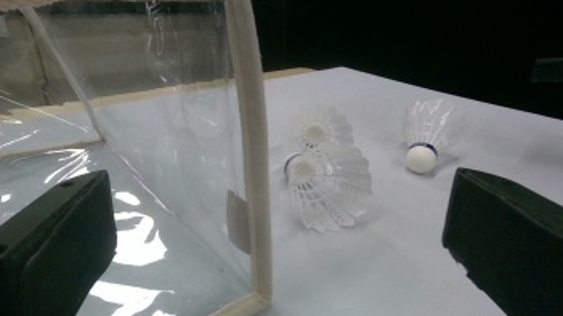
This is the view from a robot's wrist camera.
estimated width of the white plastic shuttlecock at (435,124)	5.4 centimeters
